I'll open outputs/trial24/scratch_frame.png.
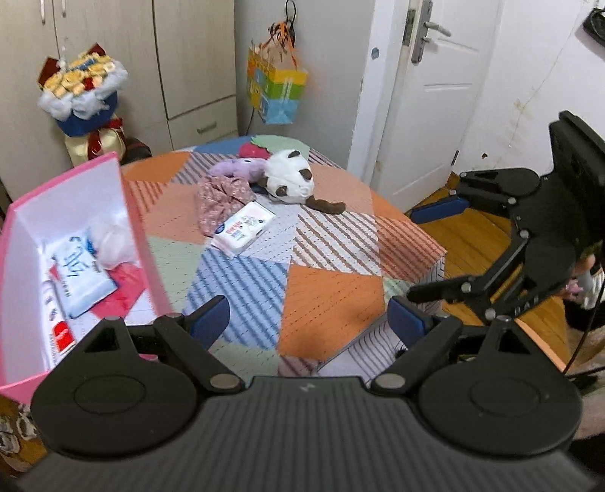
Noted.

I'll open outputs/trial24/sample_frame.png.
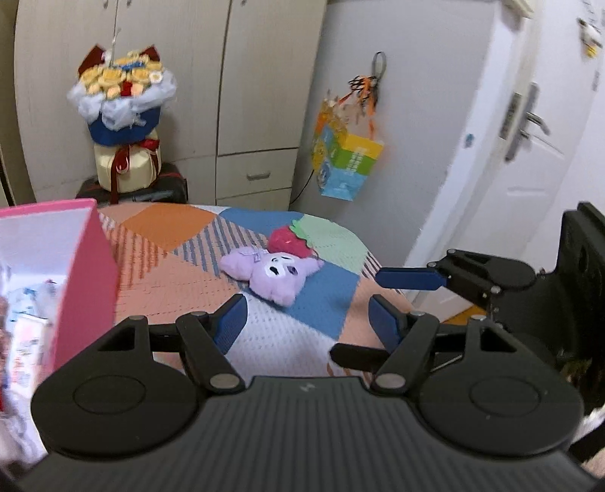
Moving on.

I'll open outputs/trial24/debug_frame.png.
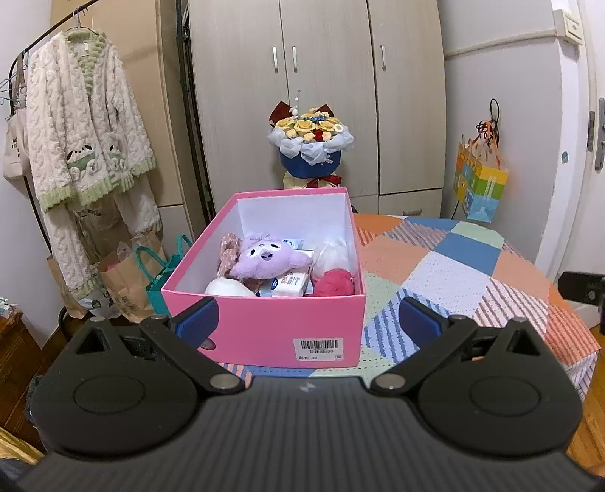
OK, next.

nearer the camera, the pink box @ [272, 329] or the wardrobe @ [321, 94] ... pink box
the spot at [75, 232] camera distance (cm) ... 72.8
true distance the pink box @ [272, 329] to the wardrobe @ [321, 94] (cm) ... 96.7
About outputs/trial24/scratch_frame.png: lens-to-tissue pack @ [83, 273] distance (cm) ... 27.7
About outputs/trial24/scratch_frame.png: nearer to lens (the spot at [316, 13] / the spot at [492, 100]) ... spot at [316, 13]
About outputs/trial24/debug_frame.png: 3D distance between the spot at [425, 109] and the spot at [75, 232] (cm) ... 144.9
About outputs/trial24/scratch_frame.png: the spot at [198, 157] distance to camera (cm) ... 53.0
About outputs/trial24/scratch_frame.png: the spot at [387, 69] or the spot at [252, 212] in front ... spot at [252, 212]
